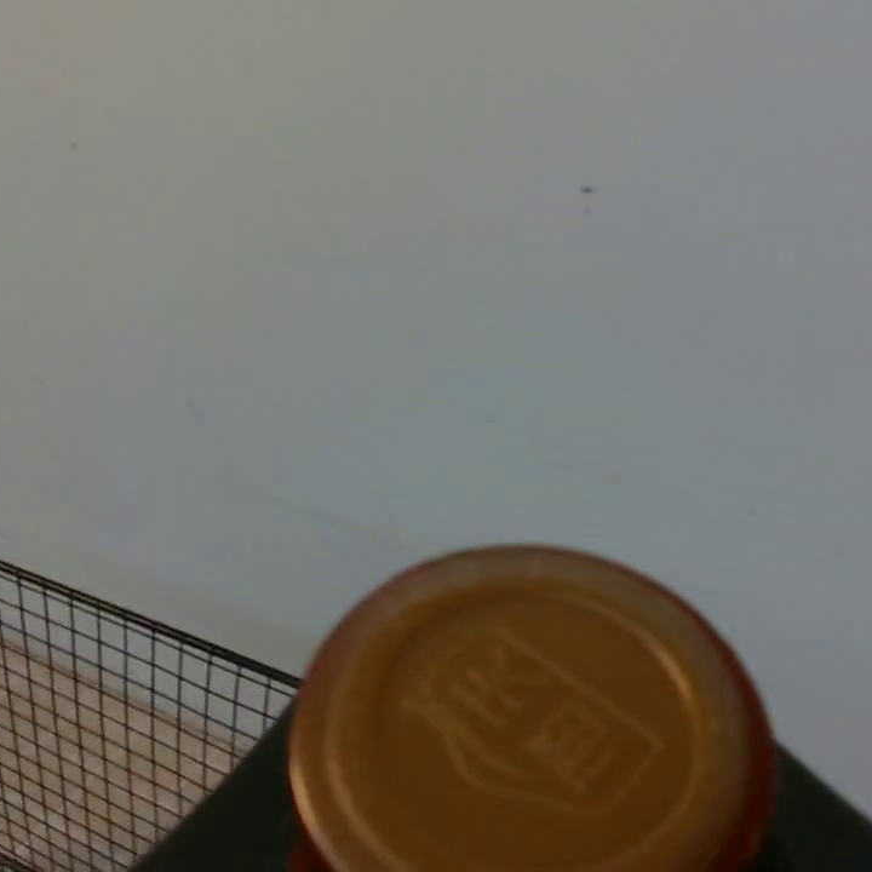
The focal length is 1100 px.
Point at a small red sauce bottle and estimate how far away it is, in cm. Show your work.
Position in the image: (529, 728)
Edges: (296, 709), (762, 709)
Span in the image = 762 - 296 = 466 px
Actual span ~ 3.4 cm
Depth = focal length * actual span / span in the image = 1100 * 3.4 / 466 = 8.0 cm
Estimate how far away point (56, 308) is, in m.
0.620
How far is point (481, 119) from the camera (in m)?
0.456
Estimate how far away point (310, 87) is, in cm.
48.7
